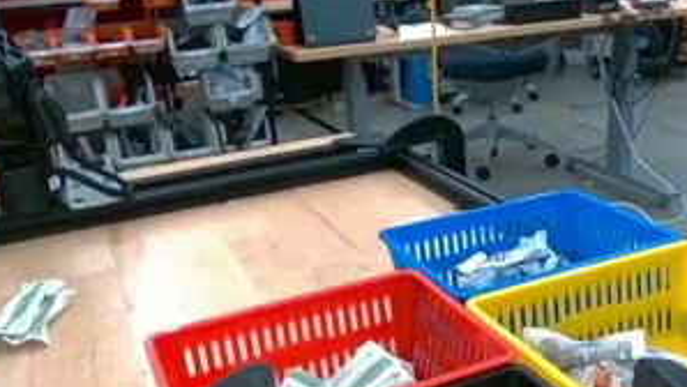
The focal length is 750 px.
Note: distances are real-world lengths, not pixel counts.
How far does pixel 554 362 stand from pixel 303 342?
0.436 ft

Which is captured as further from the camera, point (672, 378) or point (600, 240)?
point (600, 240)

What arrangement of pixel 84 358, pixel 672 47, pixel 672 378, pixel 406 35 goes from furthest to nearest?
pixel 672 47 → pixel 406 35 → pixel 84 358 → pixel 672 378

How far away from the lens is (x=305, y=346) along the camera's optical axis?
0.403 m

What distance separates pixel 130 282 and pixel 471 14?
7.774 ft

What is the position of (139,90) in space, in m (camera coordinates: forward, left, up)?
(2.368, 0.623, 0.309)

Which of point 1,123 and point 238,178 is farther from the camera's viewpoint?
point 238,178

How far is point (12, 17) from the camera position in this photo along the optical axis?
2291mm

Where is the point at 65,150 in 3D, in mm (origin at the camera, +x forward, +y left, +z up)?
(735, 265, 39)

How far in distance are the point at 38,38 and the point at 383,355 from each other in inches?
86.13

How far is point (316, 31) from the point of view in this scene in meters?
2.424

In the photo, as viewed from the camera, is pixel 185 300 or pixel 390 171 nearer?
pixel 185 300

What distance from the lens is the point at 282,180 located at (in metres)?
0.786

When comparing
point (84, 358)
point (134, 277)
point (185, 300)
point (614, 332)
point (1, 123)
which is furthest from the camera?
point (1, 123)

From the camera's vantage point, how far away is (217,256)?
624 millimetres

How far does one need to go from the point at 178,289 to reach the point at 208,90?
6.108 feet

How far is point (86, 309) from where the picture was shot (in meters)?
0.547

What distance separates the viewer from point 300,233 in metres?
0.654

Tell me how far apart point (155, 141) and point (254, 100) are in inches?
13.12

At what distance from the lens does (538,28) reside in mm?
2553

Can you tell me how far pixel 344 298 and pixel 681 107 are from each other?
4.100m

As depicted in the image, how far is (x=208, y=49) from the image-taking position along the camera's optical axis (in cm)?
232.8

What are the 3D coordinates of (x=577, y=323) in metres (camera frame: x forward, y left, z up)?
(0.399, -0.128, -0.071)
